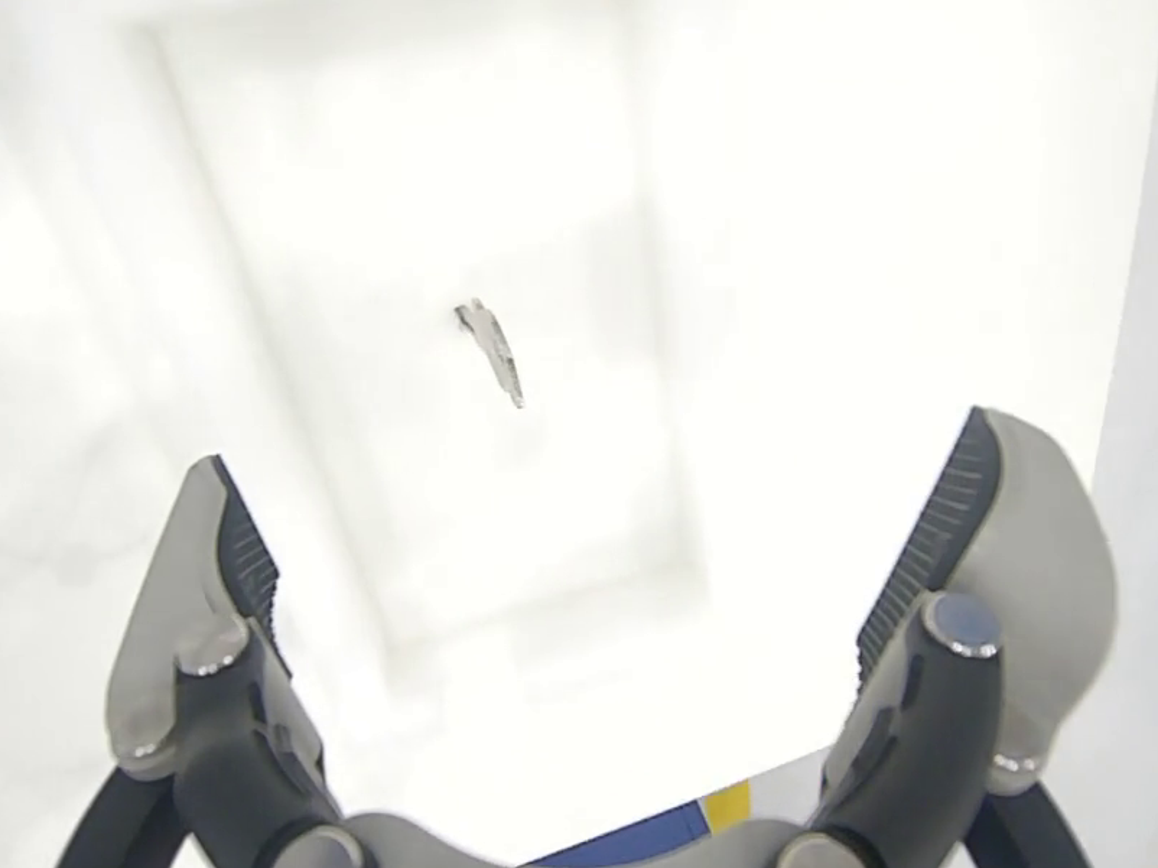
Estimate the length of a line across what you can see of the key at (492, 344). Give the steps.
Physical size ≈ 3.7 cm
Endpoints: (466, 302), (523, 393)
Size in the image = sqrt((523 - 466)^2 + (393 - 302)^2) = 107 px
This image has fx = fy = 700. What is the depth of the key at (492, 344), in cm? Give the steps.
Distance = focal length * physical size / size in the image = 700 * 3.7 / 107 = 24.2 cm
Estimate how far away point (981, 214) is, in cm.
26.4
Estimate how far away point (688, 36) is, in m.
0.212
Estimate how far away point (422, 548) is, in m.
0.266
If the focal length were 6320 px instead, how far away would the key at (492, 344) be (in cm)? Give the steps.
Distance = focal length * physical size / size in the image = 6320 * 3.7 / 107 = 218.5 cm
